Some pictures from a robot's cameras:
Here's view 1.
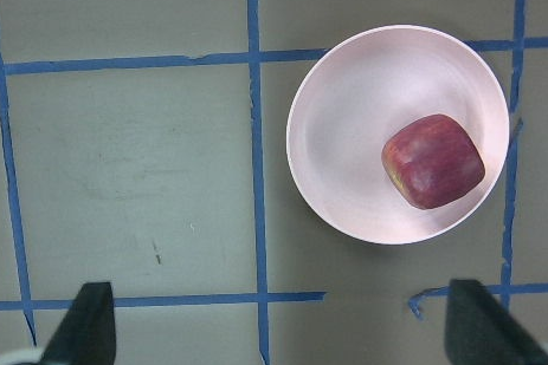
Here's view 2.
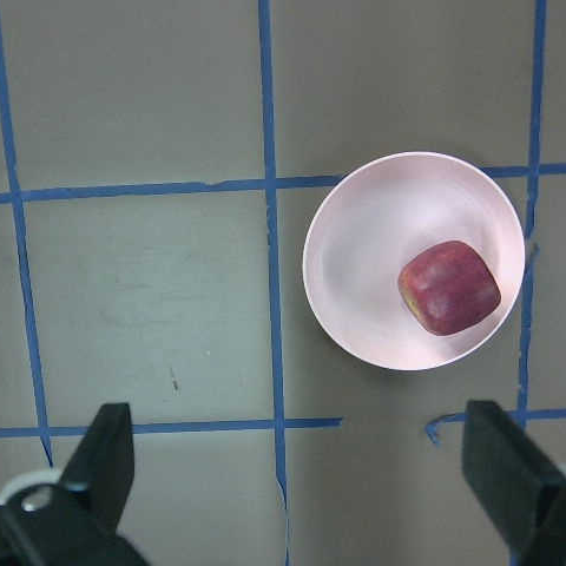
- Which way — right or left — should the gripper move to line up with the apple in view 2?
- right
